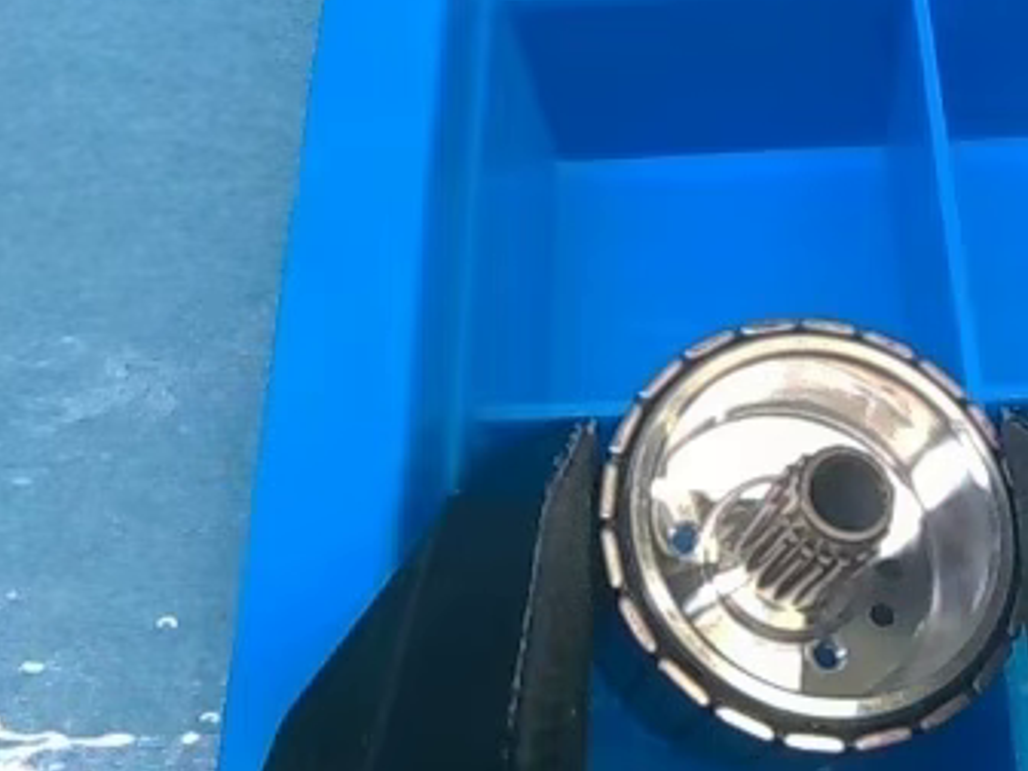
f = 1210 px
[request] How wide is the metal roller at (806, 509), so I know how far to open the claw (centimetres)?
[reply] ~3.6 cm
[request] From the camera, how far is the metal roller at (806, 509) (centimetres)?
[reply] ~10.2 cm
